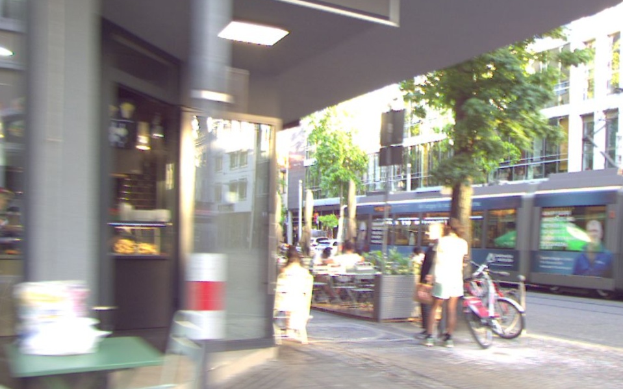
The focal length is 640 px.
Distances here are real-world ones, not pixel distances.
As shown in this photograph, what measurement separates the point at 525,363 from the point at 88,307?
5.00m

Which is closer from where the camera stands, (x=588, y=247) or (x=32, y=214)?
(x=32, y=214)

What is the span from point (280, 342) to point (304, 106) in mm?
4570

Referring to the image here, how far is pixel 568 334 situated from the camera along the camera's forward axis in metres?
10.2

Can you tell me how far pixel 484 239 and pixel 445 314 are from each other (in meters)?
13.0

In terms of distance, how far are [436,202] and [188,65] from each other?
2188cm

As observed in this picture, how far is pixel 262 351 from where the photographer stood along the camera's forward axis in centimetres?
669

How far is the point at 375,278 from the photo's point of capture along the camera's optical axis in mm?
11207

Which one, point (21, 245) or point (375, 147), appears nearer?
point (21, 245)

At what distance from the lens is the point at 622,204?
651 inches

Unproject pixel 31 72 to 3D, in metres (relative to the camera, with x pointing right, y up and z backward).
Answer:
(-1.61, 0.67, -3.88)

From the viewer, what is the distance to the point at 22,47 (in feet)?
12.6

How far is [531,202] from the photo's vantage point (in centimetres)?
1931

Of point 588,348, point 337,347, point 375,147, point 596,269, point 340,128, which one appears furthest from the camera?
point 340,128

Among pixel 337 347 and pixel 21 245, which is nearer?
pixel 21 245

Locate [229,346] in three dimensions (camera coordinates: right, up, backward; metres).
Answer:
(-0.82, -1.47, -6.40)

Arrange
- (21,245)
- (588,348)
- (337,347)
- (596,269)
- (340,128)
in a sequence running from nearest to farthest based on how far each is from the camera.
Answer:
(21,245)
(337,347)
(588,348)
(596,269)
(340,128)

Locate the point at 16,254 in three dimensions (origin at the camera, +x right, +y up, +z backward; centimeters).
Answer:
(-171, -34, -381)

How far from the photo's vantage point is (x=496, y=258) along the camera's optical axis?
20.4 metres

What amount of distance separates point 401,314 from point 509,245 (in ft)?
31.7

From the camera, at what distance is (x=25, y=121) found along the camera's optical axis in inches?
152

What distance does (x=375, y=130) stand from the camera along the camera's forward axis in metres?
11.4

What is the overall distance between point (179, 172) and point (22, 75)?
2033 millimetres
